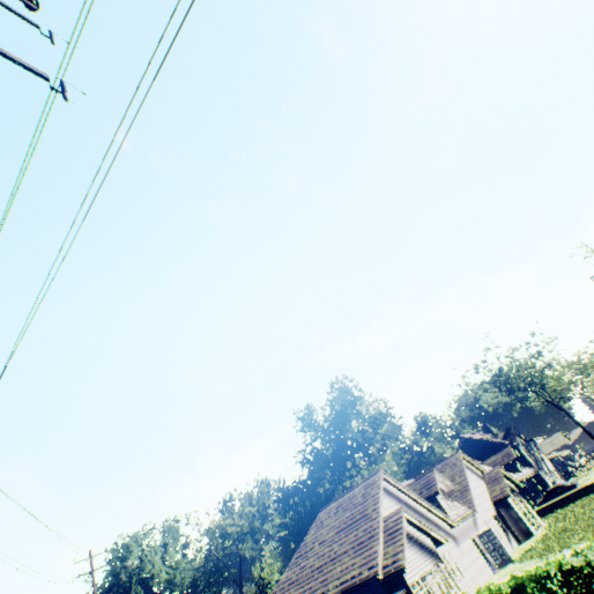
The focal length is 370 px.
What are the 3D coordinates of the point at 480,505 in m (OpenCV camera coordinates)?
(14.61, 16.93, 29.92)

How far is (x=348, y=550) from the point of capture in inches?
764

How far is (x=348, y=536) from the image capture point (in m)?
20.3

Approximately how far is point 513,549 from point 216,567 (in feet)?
180

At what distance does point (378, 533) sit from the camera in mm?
18633

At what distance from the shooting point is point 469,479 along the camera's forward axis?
32.4 m

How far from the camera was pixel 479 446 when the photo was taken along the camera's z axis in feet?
173

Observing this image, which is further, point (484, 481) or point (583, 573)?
point (484, 481)

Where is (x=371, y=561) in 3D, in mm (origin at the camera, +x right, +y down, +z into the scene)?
(3550, 12893, 17480)

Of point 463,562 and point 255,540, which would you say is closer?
point 463,562

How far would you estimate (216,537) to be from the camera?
65926 mm

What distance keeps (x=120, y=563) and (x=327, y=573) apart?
2751 inches

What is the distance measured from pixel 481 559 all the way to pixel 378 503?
1006 cm

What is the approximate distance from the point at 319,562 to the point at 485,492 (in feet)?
63.4

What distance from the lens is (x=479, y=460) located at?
165 feet

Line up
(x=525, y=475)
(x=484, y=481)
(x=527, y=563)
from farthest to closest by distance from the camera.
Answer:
1. (x=525, y=475)
2. (x=484, y=481)
3. (x=527, y=563)

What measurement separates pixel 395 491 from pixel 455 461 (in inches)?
510

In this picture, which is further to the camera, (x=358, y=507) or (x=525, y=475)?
(x=525, y=475)

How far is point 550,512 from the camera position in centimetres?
3684

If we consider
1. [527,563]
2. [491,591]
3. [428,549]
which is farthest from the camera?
[527,563]

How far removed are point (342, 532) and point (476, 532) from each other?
11.9 m

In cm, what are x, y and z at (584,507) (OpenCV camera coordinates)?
(2232, 1665, 2966)

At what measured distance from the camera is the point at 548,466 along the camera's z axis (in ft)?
175
